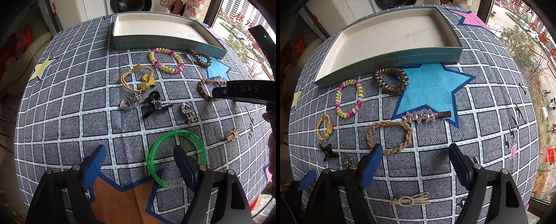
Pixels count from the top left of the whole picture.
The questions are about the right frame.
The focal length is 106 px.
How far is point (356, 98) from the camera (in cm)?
15.2
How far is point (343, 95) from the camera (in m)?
0.16
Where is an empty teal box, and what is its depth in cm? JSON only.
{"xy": [390, 57], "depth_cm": 13.0}
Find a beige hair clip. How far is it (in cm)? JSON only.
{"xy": [409, 200], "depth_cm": 11.1}
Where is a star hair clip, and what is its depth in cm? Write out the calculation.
Location: (423, 116)
Edge pixels: (402, 118), (451, 113)
Size in pixels = √((451 − 402)² + (118 − 113)²) = 49 px
True size ≈ 6.1 cm
Distance from the camera = focal length × true size ÷ size in pixels = 106 × 6.1 ÷ 49 = 13.2 cm
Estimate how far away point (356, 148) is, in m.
0.14
